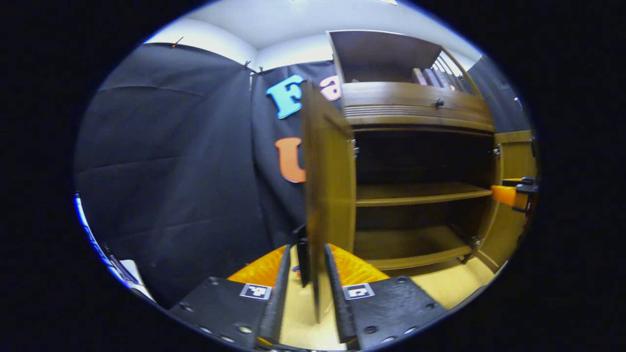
How far back from the lens is point (236, 127), in centimeters?
Answer: 76.3 centimeters.
What's the depth to point (217, 110), in centimeters?
Answer: 64.8 centimeters.
Of point (235, 248) and point (198, 144), which one is farther from the camera?
Answer: Point (235, 248).
How far away does point (227, 251) sit from the point where this was shot, in centimeters?
Answer: 64.6 centimeters.
